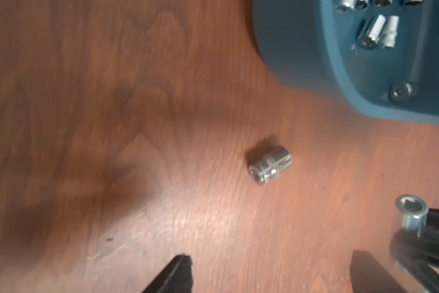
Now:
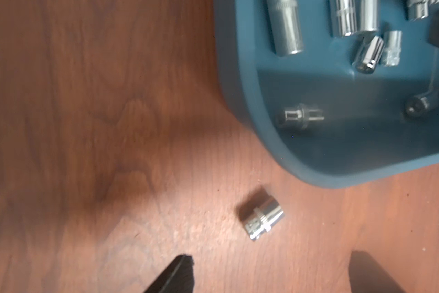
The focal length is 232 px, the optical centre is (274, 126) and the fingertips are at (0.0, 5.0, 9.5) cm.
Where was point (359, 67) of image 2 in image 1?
[362, 42]
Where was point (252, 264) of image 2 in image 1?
[252, 213]
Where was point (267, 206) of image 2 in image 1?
[276, 154]
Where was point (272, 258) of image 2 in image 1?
[270, 211]
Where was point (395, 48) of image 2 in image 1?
[392, 31]
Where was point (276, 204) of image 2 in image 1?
[286, 153]
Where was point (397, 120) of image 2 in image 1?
[384, 100]
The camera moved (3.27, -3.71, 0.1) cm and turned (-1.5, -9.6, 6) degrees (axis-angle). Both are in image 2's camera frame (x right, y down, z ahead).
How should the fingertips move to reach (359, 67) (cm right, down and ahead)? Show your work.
Same point in image 1: (362, 42)
Lens distortion: small
Without the rotation = (362, 42) rotated by (1.5, 9.6, -6) degrees = (400, 16)
Shift in y = 16 - 67 = -51 px
Pixels from centre = 16 - 126 = -110 px
Depth = (focal length * move down - pixels from centre * move ahead) / shift = (232 * (-3.71) - (-110) * 0.1) / (-51) = (-860.72 - (-11)) / (-51) = -849.72 / (-51) = 16.7 cm
Right of the camera: about 6.1 cm
Down from the camera: about -4.0 cm
Offset = (right, down, depth) - fingertips = (6.1, -4.0, 16.7) - (0.0, 5.0, 9.5) = (6.1, -9.0, 7.2) cm
Would the fingertips close on that exact spot? no
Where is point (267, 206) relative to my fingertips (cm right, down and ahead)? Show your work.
Same point in image 1: (276, 154)
Lens distortion: small
Without the rotation = (276, 154) rotated by (1.5, 9.6, -6) degrees = (318, 146)
Shift in y = 146 - 206 = -60 px
Pixels from centre = 146 - 126 = 20 px
Depth = (focal length * move down - pixels from centre * move ahead) / shift = (232 * (-3.71) - 20 * 0.1) / (-60) = (-860.72 - 2) / (-60) = -862.72 / (-60) = 14.4 cm
Right of the camera: about -0.5 cm
Down from the camera: about 4.7 cm
Offset = (right, down, depth) - fingertips = (-0.5, 4.7, 14.4) - (0.0, 5.0, 9.5) = (-0.5, -0.3, 4.9) cm
Would the fingertips close on that exact spot? no
